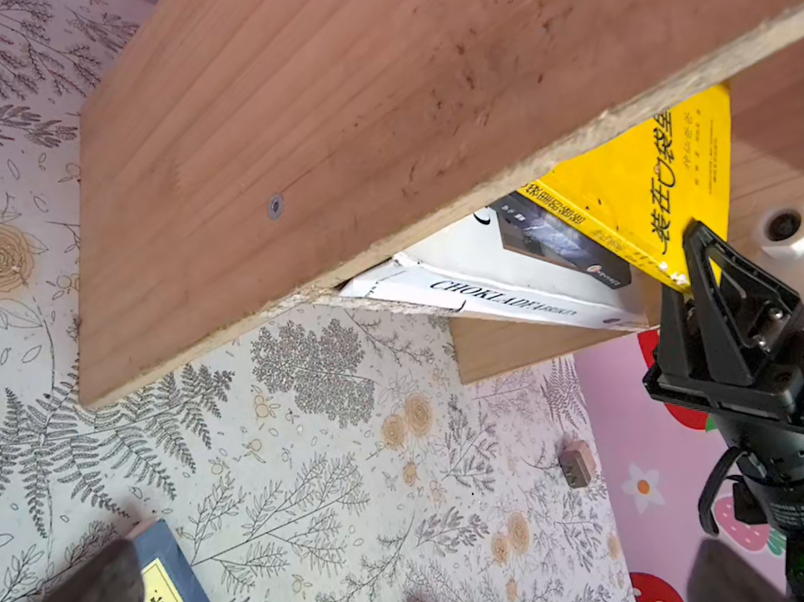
Operator: Compared with panning right, does panning the camera left carry more or less chance of the yellow book @ (651,180) blocking the middle of the view?
Robot: Less
Operator: On a round trip from its current spot to the yellow book @ (651,180) and back, does the gripper's outbound leg head left in the camera view?
Robot: No
